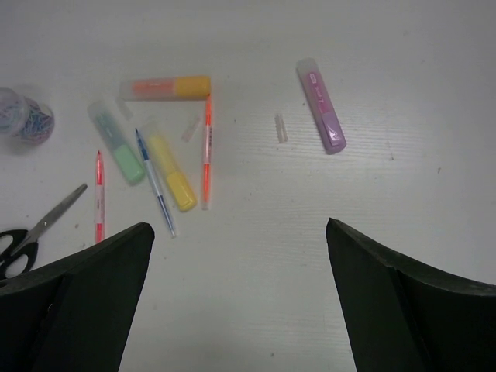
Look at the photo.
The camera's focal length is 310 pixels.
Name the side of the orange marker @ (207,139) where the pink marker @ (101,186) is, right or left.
left
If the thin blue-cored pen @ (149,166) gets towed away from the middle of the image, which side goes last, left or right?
right
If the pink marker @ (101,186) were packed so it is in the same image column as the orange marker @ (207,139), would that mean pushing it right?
yes
